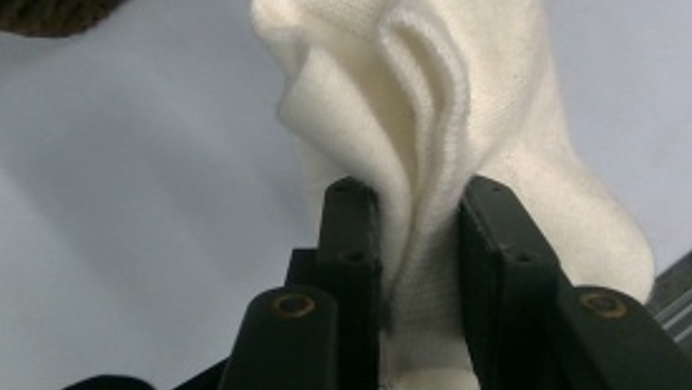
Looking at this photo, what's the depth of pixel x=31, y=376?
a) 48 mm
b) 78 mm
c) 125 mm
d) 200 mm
d
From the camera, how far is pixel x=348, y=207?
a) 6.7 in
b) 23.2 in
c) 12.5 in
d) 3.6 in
d
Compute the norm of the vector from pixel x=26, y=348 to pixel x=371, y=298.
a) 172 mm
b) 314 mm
a
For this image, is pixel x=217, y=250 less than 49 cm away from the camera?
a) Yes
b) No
a
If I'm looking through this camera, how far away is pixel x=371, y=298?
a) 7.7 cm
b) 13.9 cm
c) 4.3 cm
a
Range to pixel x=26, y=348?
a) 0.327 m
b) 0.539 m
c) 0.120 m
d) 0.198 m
d
